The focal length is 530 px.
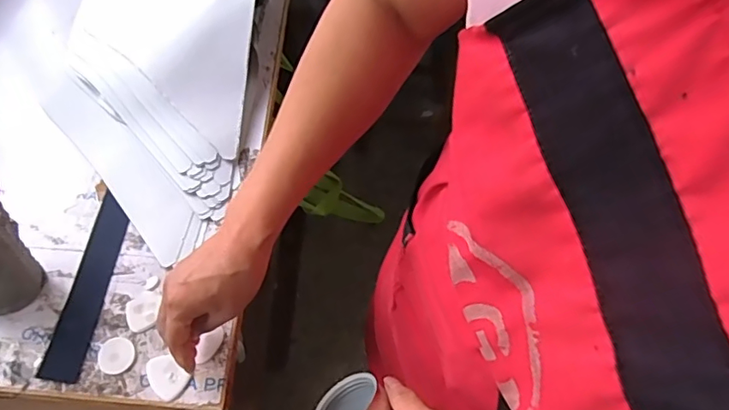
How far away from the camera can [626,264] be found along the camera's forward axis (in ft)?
0.808

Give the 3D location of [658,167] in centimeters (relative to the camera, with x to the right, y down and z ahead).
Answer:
(11.4, -1.4, 23.2)

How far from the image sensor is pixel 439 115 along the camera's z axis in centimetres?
150.8

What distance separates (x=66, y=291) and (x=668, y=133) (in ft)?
1.745

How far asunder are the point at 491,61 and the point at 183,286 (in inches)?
11.24

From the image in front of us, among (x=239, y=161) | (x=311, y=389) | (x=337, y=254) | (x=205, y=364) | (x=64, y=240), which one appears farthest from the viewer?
(x=337, y=254)

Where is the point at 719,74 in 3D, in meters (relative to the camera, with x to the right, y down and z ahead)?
(0.121, -0.045, 0.208)

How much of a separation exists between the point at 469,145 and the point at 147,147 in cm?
45.5

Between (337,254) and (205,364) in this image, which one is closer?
(205,364)

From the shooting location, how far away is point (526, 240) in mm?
278

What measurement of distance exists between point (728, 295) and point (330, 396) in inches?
12.29

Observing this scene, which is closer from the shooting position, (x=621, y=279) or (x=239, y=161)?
(x=621, y=279)

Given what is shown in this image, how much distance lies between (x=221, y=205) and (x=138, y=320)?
0.161 metres

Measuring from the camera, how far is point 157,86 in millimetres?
647

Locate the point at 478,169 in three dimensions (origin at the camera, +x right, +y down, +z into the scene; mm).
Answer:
(58, -18, 293)

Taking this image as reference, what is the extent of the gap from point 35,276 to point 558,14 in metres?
0.512

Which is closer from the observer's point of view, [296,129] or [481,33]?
[481,33]

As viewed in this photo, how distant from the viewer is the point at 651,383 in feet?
0.788

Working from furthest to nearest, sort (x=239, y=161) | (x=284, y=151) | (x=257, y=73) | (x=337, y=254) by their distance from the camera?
(x=337, y=254), (x=257, y=73), (x=239, y=161), (x=284, y=151)

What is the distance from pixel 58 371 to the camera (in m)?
0.468

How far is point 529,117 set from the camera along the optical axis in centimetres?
26.6

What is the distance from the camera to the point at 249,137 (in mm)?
671

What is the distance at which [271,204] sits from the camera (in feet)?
1.389
